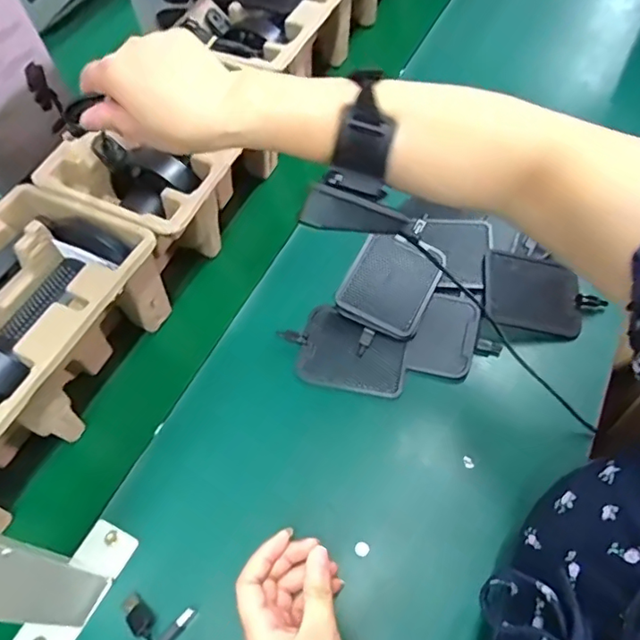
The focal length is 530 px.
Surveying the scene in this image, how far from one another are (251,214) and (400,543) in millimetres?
369

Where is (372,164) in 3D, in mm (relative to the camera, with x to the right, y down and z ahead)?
(35, -99, 350)

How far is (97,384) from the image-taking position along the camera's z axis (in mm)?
530

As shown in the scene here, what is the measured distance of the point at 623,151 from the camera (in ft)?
1.00

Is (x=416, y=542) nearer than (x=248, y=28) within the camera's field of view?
Yes

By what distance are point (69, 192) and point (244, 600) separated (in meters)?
0.37

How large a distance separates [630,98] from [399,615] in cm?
89.3

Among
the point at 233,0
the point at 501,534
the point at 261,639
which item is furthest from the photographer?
the point at 233,0

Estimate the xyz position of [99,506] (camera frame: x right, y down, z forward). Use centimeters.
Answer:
(-20.6, 17.6, 50.4)

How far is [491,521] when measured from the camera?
17.20 inches

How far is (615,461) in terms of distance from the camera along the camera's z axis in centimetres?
27.4

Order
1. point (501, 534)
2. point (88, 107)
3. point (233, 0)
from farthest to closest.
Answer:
1. point (233, 0)
2. point (501, 534)
3. point (88, 107)

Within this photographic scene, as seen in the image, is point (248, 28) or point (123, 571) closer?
point (123, 571)

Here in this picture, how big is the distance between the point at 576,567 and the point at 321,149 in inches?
11.03

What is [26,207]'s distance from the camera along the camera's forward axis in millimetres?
506

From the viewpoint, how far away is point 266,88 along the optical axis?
0.35m

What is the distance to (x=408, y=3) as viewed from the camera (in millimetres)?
923

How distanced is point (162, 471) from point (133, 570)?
0.266 ft

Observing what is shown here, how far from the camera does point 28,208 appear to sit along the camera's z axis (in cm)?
50.7

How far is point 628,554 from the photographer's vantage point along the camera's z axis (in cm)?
23.2

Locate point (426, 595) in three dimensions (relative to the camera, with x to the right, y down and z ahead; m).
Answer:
(0.087, 0.225, 0.416)

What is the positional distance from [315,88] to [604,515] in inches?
11.67
